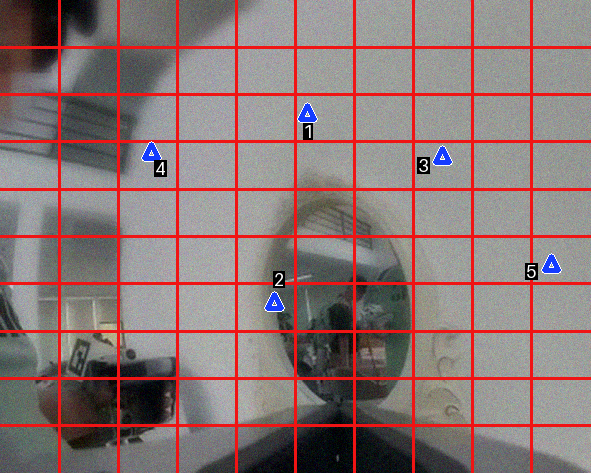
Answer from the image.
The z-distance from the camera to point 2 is 0.777 m.
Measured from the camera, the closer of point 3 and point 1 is point 3.
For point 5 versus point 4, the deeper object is point 4.
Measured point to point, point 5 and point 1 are 0.771 m apart.
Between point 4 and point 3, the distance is 2.213 m.
